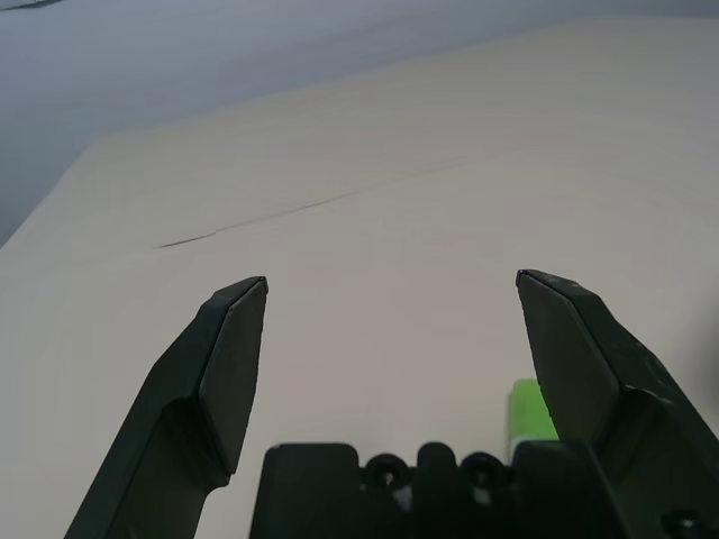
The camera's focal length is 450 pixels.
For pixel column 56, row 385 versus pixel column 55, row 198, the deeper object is pixel column 55, row 198.
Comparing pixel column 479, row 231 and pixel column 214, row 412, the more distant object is pixel column 479, row 231.
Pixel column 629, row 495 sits 74 millimeters from the camera.
